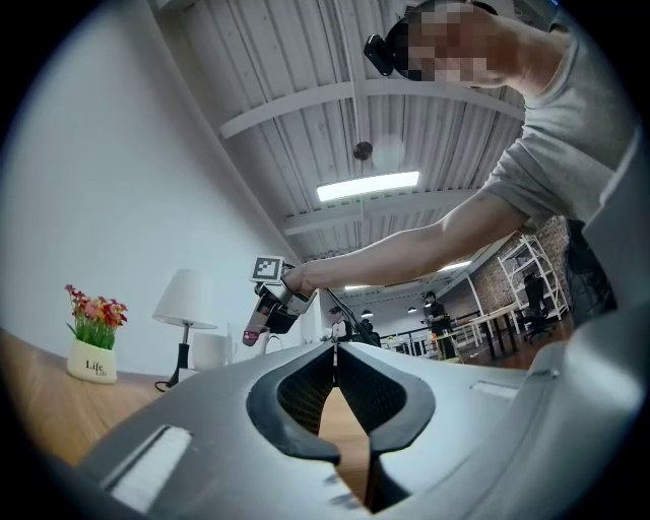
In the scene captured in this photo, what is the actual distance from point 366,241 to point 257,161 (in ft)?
8.02

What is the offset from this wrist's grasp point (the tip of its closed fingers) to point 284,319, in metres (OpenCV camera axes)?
(-0.100, 0.075, 0.203)

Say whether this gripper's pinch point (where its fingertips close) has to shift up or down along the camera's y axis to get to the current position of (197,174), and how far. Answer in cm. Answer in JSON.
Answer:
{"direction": "up", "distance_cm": 78.9}

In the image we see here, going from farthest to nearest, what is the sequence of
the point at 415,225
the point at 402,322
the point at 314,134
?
the point at 402,322
the point at 415,225
the point at 314,134

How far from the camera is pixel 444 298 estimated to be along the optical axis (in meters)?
4.29

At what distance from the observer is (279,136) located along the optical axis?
55.50 inches

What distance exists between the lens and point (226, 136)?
3.636ft

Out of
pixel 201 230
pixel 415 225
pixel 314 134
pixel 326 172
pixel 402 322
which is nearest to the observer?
pixel 201 230

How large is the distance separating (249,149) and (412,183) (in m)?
1.94

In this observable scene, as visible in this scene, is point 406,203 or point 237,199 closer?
point 237,199

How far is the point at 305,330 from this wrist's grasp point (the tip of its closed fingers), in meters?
2.88

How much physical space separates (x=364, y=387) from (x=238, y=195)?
1.95 metres

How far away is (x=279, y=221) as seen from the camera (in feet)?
7.60

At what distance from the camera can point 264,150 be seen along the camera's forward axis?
152.0 cm

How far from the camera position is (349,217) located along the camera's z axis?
7.493 feet

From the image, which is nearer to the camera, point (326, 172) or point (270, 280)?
point (270, 280)

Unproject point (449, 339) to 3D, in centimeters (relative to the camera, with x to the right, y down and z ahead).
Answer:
(189.1, 123.8, 184.3)

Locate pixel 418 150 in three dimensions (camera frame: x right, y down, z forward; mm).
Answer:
(1219, -1458, 1604)

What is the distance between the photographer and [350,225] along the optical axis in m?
2.77

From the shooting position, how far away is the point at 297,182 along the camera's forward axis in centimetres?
196.2

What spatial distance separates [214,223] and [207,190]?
315 millimetres

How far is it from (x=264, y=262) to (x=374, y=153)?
2.04m

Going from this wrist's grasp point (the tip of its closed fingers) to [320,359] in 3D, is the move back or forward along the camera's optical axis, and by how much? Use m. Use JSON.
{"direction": "back", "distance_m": 0.024}

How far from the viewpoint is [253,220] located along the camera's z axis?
5.870ft

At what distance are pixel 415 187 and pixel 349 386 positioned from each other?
2.77 m

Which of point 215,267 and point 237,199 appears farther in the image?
point 237,199

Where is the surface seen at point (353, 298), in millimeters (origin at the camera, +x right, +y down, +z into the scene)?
(729, 1044, 4088)
